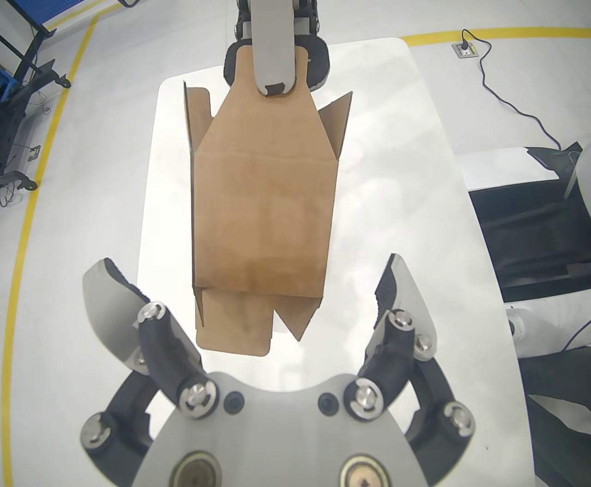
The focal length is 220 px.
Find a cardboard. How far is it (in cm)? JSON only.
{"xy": [265, 161], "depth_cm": 11.7}
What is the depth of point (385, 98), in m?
0.431
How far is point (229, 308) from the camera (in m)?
0.144
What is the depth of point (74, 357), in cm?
103.6
